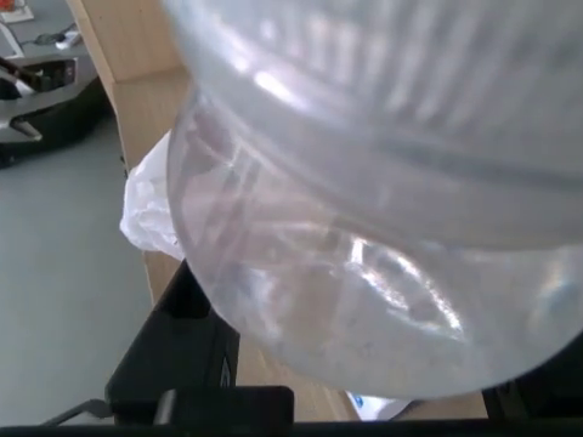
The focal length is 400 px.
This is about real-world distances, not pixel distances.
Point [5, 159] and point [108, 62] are 1.23 m apart.
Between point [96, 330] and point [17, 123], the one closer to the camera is point [96, 330].
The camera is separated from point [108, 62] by 0.71 m.
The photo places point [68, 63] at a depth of 1.85 m.
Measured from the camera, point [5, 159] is 1.62 m away.
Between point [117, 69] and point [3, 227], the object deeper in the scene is point [3, 227].
